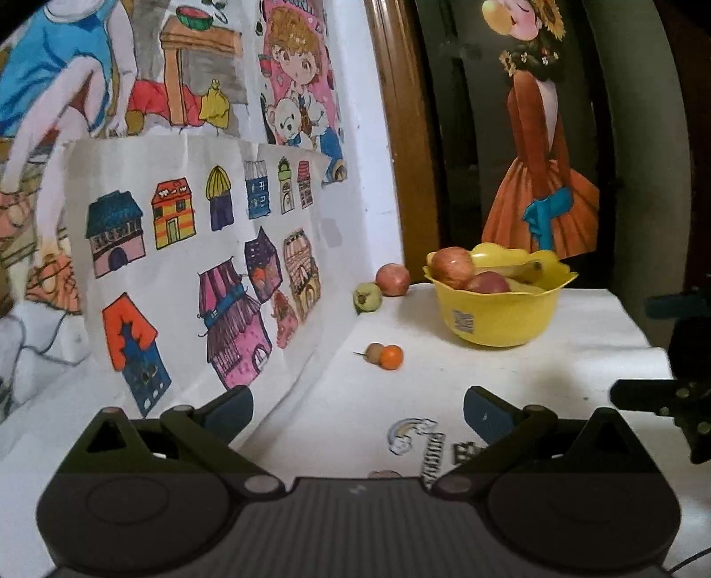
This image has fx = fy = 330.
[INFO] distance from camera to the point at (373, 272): 0.699 metres
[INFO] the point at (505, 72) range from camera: 0.711 metres
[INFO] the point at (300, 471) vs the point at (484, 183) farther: The point at (484, 183)
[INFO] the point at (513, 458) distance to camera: 0.065 metres
